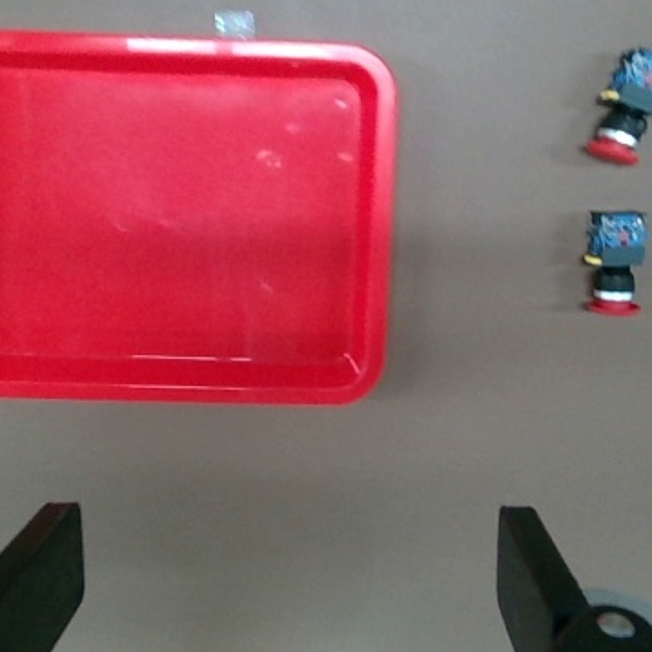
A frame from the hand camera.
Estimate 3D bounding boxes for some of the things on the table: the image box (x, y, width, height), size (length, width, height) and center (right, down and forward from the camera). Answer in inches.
1. small toy figure: [583, 211, 64, 106], [3.1, 1.5, 1.1], [8.5, -1.9, 20.8] in

